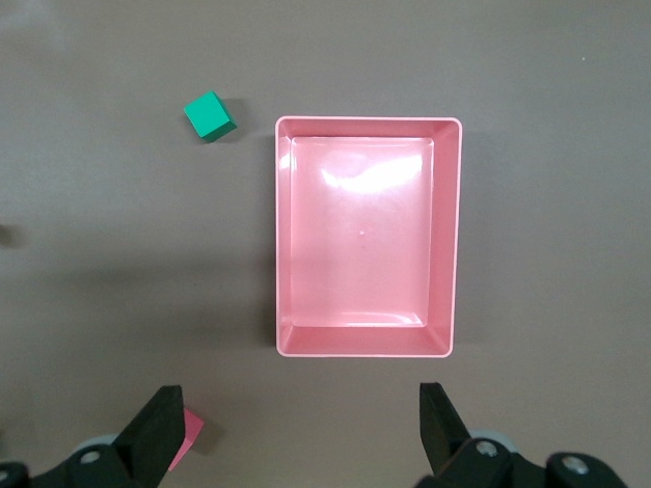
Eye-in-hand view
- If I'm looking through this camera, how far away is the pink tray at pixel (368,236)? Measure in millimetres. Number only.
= 635
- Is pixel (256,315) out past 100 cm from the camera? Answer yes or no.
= no
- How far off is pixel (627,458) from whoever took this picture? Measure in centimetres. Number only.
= 66.8
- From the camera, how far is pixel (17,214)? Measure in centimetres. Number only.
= 64.0
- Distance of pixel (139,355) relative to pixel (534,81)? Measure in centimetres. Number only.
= 76.1
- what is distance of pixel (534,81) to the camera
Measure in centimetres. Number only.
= 60.1
